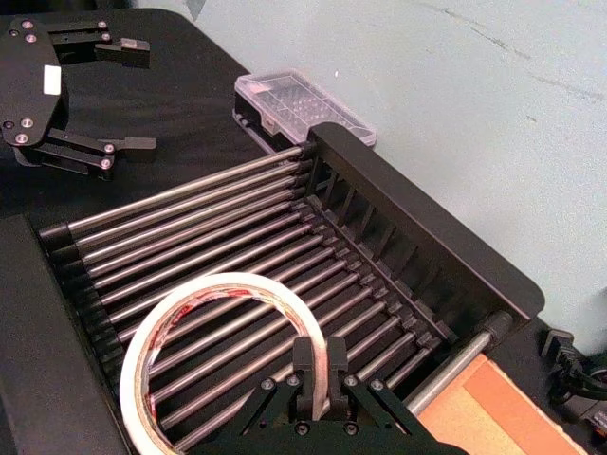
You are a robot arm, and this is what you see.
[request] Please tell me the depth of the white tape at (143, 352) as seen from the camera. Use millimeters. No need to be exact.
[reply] 173 mm
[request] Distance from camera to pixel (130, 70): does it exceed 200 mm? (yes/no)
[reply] yes
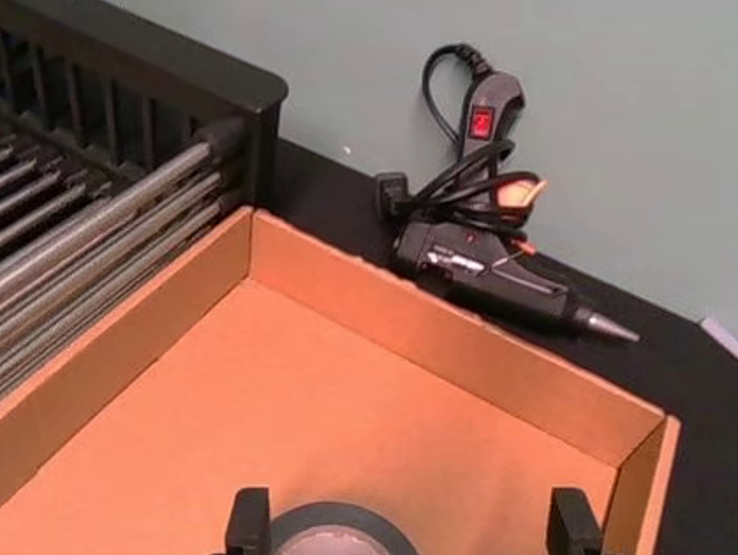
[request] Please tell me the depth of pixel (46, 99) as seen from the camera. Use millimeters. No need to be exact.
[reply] 349 mm
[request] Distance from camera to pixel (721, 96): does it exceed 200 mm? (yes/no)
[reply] yes
